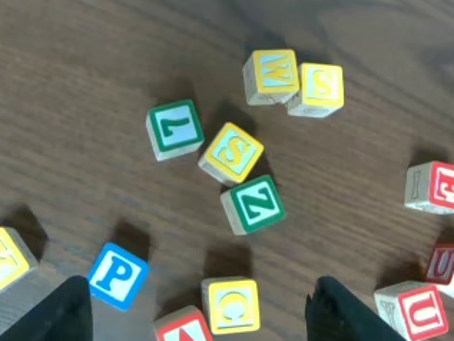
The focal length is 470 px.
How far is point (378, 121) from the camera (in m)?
0.355
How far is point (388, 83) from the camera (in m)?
0.363
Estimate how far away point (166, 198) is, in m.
0.318
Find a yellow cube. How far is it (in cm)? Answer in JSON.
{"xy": [229, 158], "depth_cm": 30.0}
